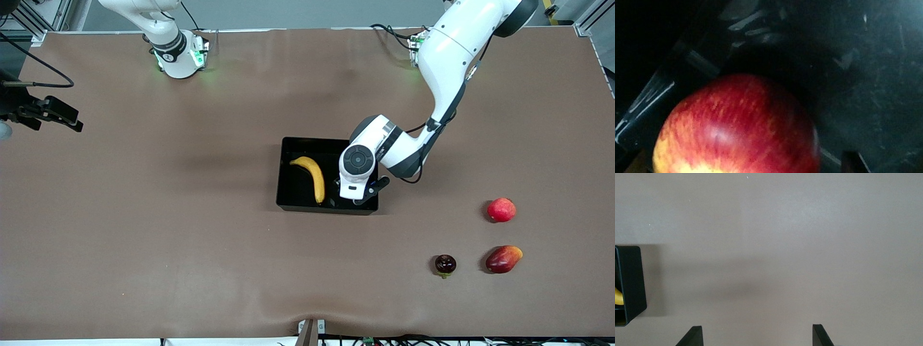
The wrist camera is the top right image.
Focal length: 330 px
offset from gripper axis to the apple at (736, 159) (centimeters; count left and down as positive) = 0, -2
